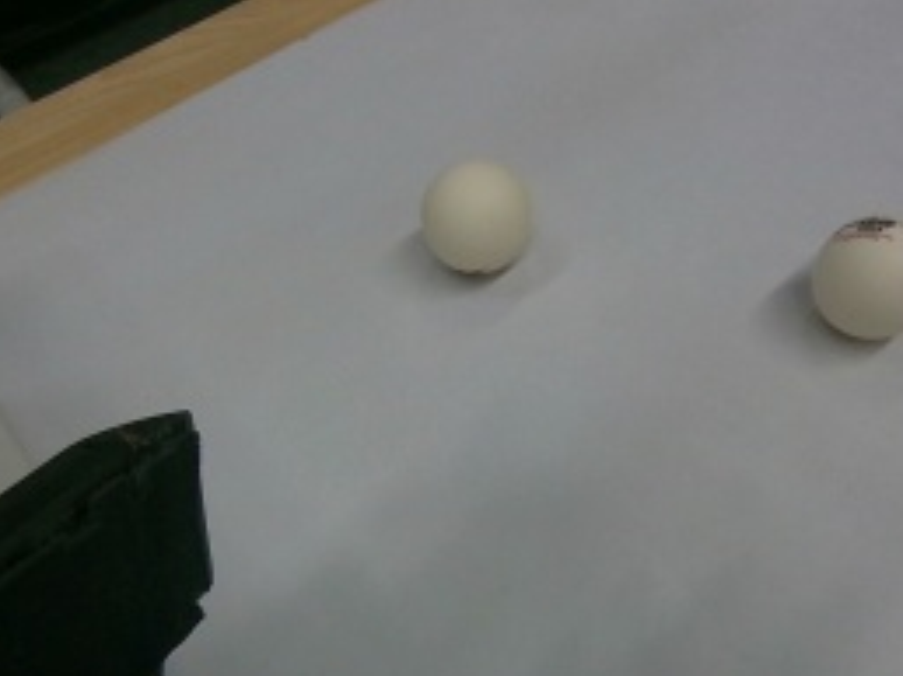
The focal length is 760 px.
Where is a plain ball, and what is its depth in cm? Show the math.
Pixel: (474, 218)
Edge pixels: (421, 218), (533, 218)
Apparent span = 533 - 421 = 112 px
Actual span ≈ 4.0 cm
Distance from the camera = focal length * actual span / apparent span = 760 * 4.0 / 112 = 27.1 cm
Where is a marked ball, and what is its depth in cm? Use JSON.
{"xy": [876, 274], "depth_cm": 23.3}
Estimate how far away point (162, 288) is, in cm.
29.4
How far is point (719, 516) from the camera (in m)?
0.229
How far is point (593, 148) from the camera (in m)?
0.324
